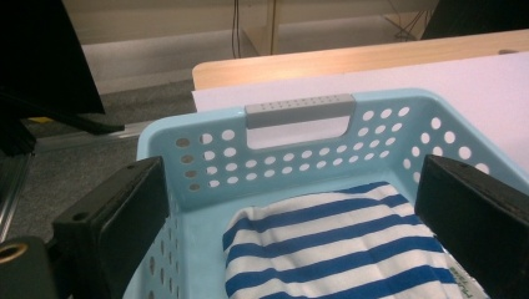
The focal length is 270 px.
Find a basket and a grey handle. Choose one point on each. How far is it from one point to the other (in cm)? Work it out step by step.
Basket: pixel (228, 177), depth: about 21.2 cm
Grey handle: pixel (300, 110), depth: about 18.7 cm
Gap across the image: about 7.2 cm
Depth gap = 21.2 - 18.7 = 2.5 cm
Distance = sqrt(gap across the image^2 + depth gap^2) = sqrt(7.2^2 + 2.5^2) = 7.6 cm
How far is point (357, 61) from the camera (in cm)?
43.2
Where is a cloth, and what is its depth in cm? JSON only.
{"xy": [342, 244], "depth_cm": 17.6}
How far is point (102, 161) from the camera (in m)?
1.09
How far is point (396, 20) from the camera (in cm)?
177.0
